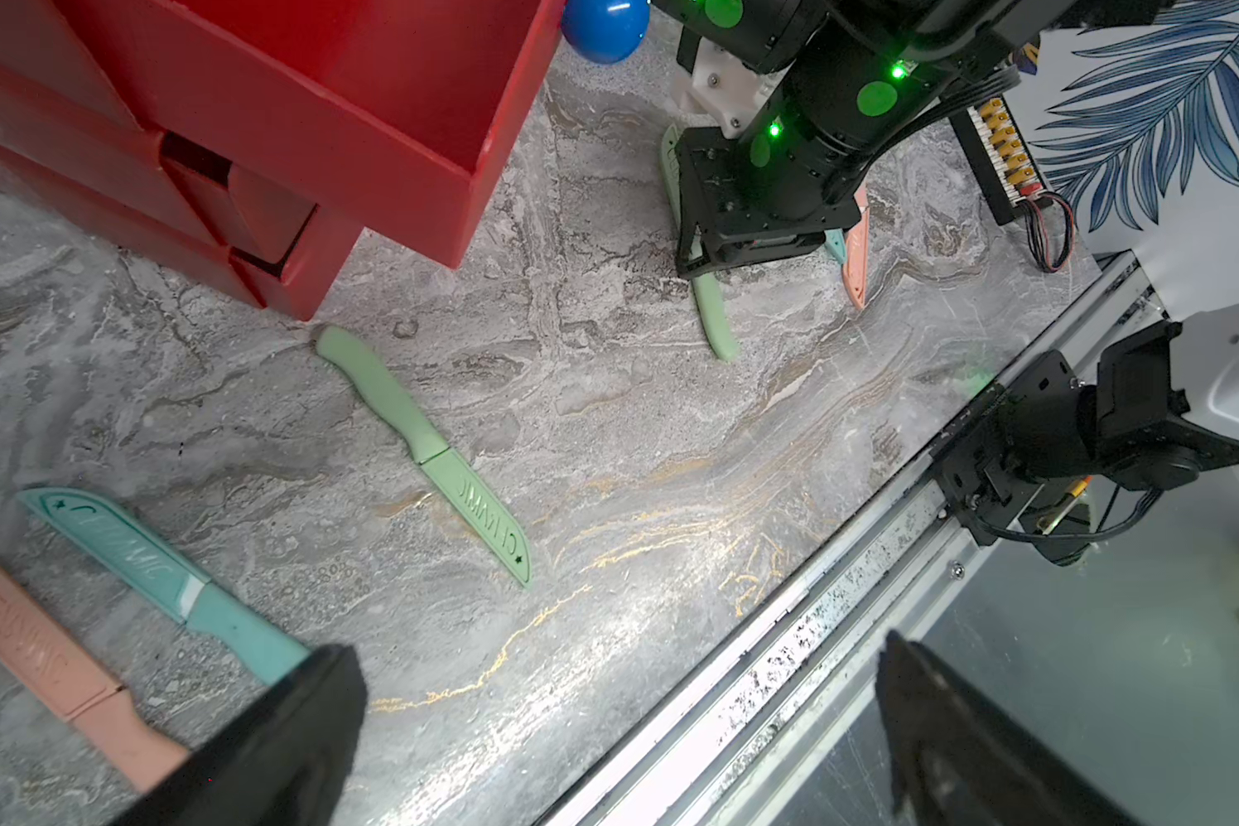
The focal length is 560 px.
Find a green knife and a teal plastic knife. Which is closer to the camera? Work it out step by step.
Green knife: at (340, 349), depth ≈ 30.2 cm
Teal plastic knife: at (86, 518), depth ≈ 24.9 cm
Comparison: 24.9 < 30.2
Closer: teal plastic knife
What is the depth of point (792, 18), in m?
0.220
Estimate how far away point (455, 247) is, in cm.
15.9
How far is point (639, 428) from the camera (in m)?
0.356
